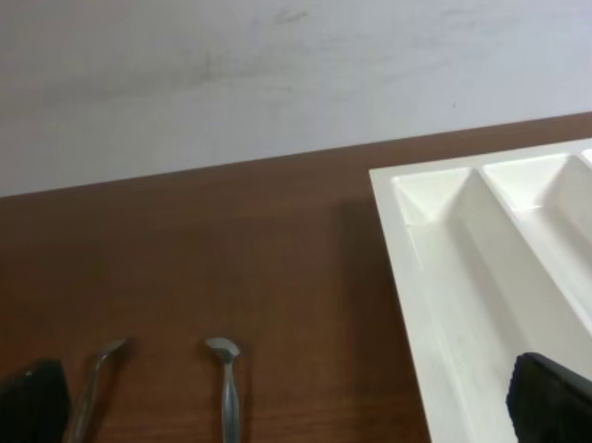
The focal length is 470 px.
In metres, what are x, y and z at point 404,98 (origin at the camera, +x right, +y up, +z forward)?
(0.133, 0.152, 0.575)

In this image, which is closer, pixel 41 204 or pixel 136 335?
pixel 136 335

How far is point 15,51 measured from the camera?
0.568m

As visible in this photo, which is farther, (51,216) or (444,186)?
(51,216)

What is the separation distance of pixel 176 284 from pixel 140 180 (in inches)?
10.43

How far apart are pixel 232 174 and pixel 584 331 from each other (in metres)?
0.435

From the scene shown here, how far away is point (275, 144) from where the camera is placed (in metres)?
0.610

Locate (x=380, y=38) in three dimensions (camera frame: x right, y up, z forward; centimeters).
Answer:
(9.9, 21.4, 54.3)

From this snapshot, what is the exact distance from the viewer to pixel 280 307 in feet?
1.198

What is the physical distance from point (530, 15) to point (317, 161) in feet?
0.962

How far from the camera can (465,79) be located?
1.842 ft

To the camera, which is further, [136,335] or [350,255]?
[350,255]

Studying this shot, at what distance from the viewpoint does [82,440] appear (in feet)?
0.948

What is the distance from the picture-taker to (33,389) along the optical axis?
0.273 feet

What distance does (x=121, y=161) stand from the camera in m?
0.631

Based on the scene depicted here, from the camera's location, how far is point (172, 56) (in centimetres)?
56.3

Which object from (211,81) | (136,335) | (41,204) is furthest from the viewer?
(41,204)

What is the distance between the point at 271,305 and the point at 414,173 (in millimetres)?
170

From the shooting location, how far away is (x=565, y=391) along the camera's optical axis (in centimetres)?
7.8

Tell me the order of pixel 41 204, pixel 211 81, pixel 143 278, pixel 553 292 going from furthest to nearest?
pixel 41 204 → pixel 211 81 → pixel 143 278 → pixel 553 292

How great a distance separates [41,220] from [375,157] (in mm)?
417

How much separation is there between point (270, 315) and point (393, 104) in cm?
34.0

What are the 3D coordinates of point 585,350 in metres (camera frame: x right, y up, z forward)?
(0.147, -0.066, 0.238)
